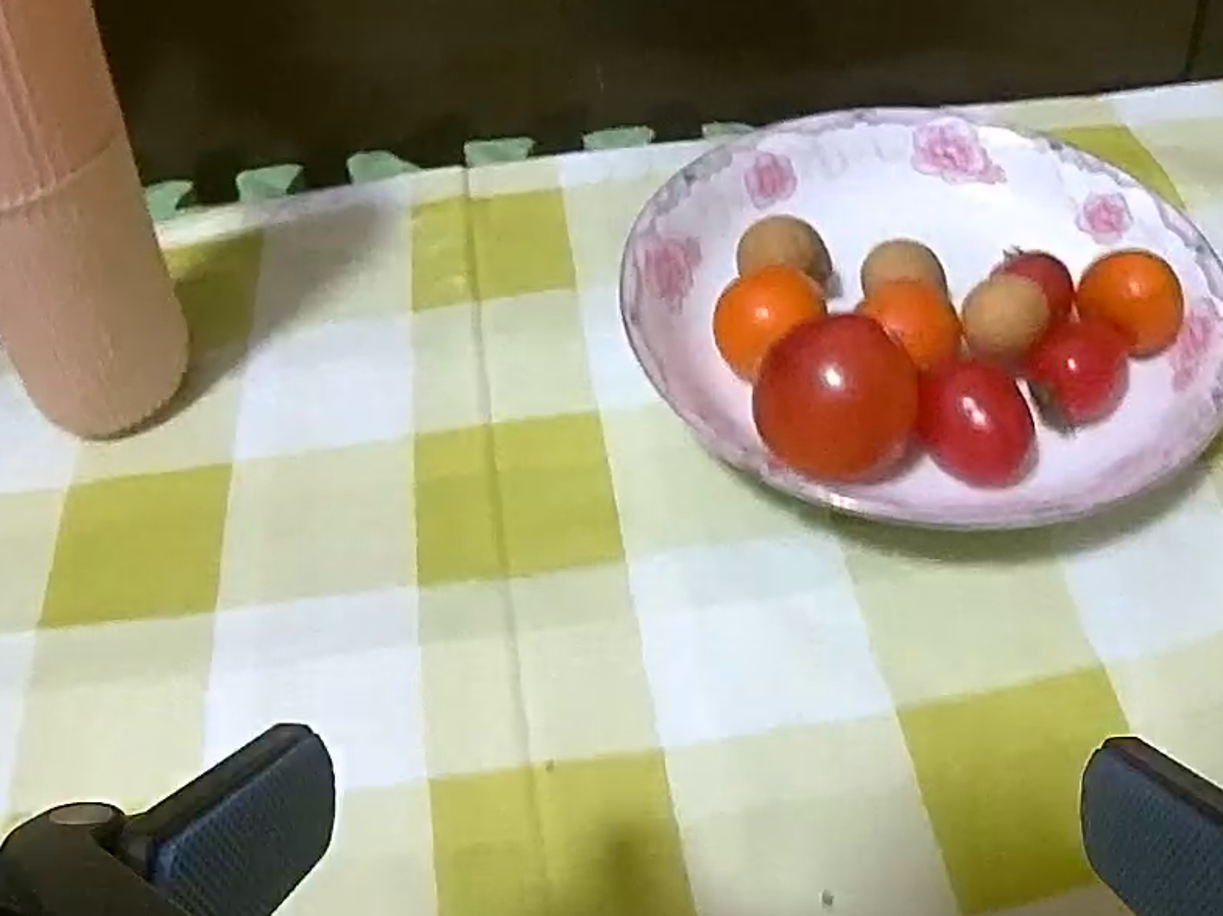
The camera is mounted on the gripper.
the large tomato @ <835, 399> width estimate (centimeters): 4
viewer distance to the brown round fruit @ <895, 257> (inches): 13
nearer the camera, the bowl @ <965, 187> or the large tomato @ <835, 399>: large tomato
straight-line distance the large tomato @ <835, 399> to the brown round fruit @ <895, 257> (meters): 0.07
